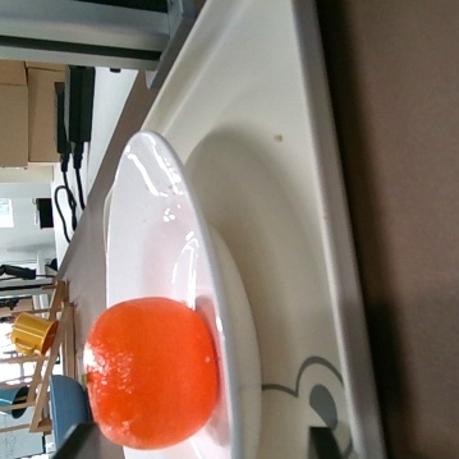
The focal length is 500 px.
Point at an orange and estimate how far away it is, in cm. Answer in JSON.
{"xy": [151, 367], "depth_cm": 21.3}
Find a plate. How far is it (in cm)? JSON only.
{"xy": [165, 253], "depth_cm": 26.9}
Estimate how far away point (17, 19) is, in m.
0.230
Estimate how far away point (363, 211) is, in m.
0.144
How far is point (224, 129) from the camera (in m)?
0.230
